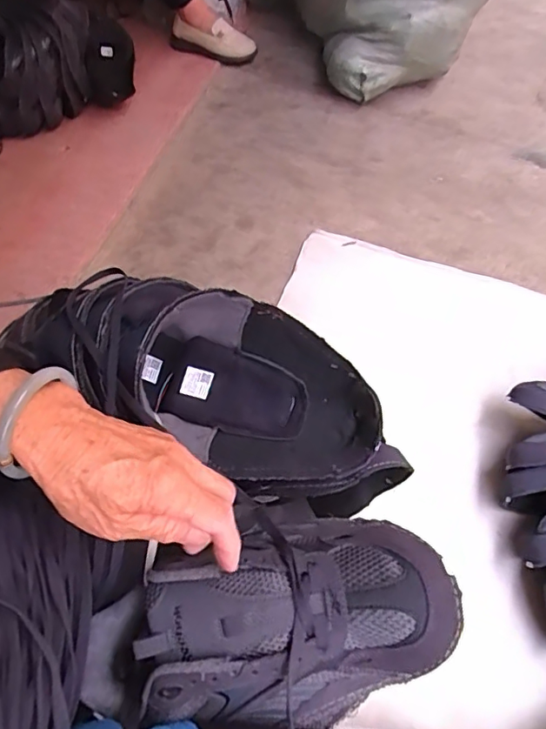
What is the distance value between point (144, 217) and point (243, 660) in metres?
0.911

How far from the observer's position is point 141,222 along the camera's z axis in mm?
1040

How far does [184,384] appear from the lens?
0.488m

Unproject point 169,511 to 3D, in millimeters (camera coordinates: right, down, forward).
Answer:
(-59, 82, 296)

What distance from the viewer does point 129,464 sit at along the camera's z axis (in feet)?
0.947

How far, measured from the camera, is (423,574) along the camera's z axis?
13.36 inches

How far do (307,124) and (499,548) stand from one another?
98.3 centimetres

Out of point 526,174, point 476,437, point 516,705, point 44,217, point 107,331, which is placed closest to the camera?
point 107,331

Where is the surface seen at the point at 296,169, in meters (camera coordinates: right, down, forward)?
(0.051, -0.442, 1.141)

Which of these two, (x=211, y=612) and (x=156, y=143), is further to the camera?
(x=156, y=143)

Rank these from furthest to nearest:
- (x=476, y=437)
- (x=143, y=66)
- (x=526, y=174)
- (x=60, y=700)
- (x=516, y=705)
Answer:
(x=143, y=66)
(x=526, y=174)
(x=476, y=437)
(x=516, y=705)
(x=60, y=700)

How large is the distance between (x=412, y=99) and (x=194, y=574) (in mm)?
1260

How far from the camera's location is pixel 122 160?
113.1cm

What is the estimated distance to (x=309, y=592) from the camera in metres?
0.340

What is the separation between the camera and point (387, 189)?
1106 millimetres

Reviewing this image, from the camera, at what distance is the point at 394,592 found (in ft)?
1.094

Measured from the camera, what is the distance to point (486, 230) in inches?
41.08

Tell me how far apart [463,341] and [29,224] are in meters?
0.863

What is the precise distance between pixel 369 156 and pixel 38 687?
3.726 ft

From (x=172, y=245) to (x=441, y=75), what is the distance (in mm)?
831

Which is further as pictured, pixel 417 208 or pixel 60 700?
pixel 417 208

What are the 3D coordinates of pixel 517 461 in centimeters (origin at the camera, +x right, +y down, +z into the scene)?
(31.2, 12.1, 70.1)

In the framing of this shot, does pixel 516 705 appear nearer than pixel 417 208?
Yes
